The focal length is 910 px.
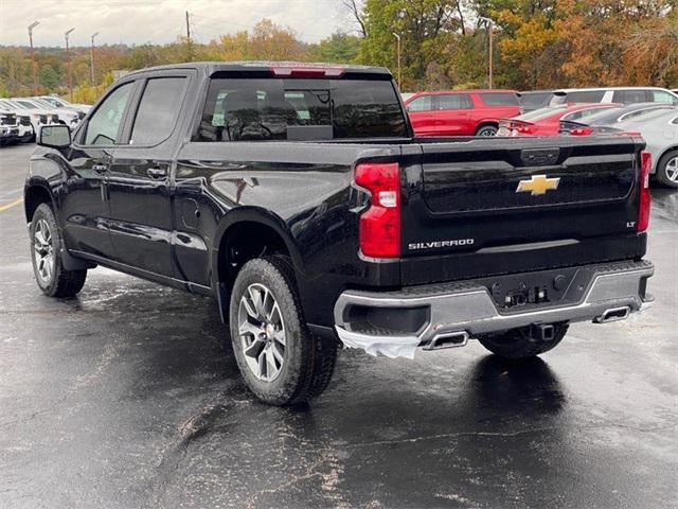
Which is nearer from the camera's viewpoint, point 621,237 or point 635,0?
point 621,237

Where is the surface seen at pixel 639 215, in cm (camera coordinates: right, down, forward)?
(165, -21, 503)

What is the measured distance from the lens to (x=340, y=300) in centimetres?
440

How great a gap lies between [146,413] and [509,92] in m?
24.3

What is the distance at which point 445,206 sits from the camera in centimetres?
431

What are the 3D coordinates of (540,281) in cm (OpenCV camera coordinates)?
(103, 14, 466)

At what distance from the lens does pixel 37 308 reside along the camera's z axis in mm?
7699

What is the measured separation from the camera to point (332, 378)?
5.52 meters

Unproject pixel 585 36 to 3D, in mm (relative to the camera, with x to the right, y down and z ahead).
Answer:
(15289, -13513, 56719)

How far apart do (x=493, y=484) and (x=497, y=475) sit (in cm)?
10

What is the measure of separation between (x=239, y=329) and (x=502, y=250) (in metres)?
1.64

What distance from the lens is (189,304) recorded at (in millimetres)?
7777

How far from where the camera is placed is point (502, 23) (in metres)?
73.0

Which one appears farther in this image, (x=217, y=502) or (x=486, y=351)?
(x=486, y=351)

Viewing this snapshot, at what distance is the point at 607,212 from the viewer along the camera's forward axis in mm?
4887

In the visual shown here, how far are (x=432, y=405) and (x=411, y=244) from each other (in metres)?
1.24

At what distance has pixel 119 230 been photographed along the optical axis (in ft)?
21.4

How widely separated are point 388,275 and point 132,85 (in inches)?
127

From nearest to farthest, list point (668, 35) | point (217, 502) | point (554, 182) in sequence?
point (217, 502) → point (554, 182) → point (668, 35)

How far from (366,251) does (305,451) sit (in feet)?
3.37

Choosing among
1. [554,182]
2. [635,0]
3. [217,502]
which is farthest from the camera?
[635,0]

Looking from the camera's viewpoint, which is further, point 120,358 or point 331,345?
point 120,358

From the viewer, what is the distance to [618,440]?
454 centimetres
